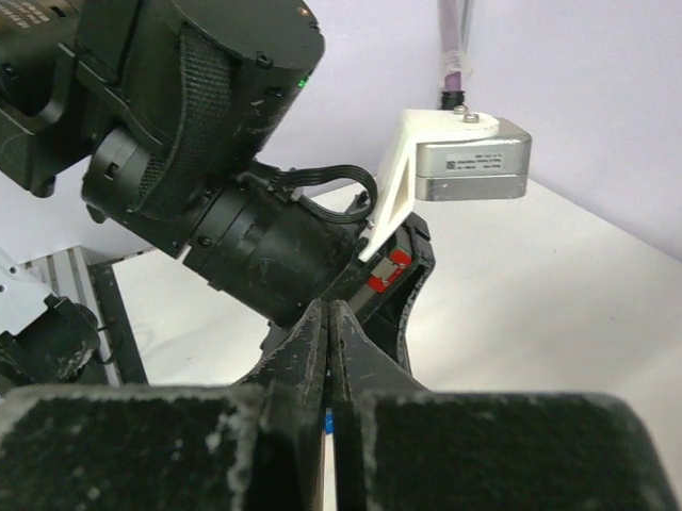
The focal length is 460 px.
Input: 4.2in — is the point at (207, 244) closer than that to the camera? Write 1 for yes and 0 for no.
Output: 0
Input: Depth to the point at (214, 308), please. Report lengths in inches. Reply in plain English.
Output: From where the picture was taken, the point at (214, 308) is about 23.6in away.
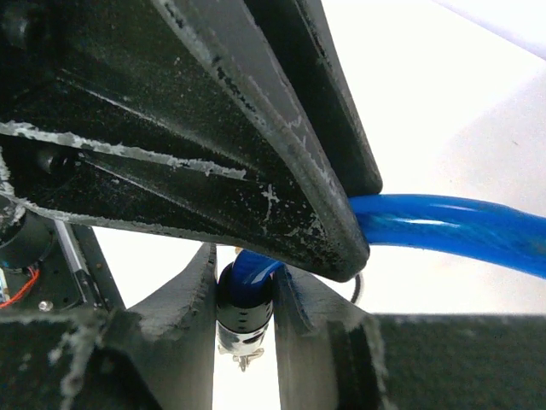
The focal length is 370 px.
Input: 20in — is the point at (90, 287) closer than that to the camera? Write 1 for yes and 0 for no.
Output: 1
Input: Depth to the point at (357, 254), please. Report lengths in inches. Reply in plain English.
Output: From where the picture was taken, the point at (357, 254) is about 3.3in away.
